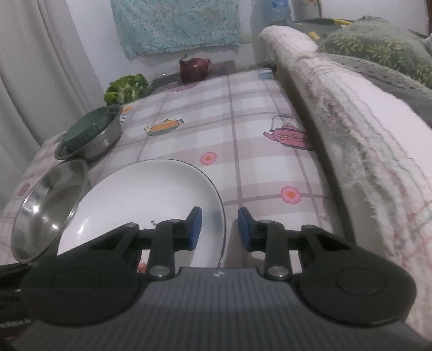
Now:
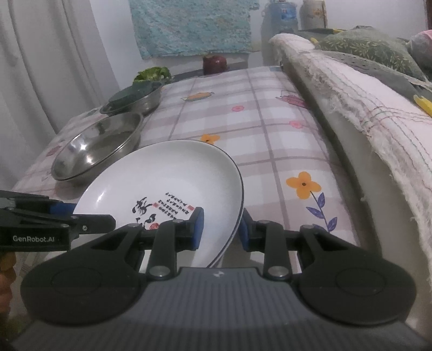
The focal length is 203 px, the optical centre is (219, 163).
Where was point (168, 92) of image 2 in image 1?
[133, 115]
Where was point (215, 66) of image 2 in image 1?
[192, 71]
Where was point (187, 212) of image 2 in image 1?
out of view
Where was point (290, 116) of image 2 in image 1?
[284, 176]
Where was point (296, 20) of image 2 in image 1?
[288, 9]
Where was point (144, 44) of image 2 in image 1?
[128, 43]
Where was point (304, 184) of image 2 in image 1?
hidden
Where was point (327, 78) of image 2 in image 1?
[341, 109]
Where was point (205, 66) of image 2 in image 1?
[182, 72]
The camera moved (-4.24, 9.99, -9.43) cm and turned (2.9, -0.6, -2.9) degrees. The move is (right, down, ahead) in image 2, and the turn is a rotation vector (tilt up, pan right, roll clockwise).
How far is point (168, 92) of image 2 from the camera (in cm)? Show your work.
Same point in image 1: (133, 115)
Lens distortion: too large to triangulate
Estimated depth ≈ 52.4 cm
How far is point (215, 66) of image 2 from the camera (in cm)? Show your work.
Same point in image 1: (192, 71)
Lens distortion: too large to triangulate
Estimated depth ≈ 66.0 cm
